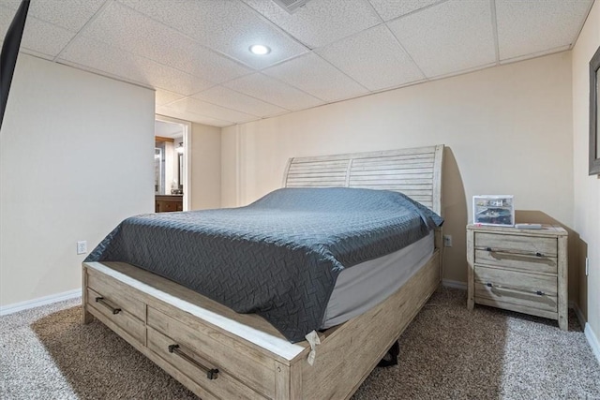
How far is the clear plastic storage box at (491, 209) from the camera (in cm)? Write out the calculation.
Edges: (472, 210), (514, 210)
Actual size ≈ 32.5 cm
Apparent size = 514 - 472 = 42 px
Focal length ≈ 300 px
Depth = focal length * actual size / apparent size = 300 * 32.5 / 42 = 232.1 cm
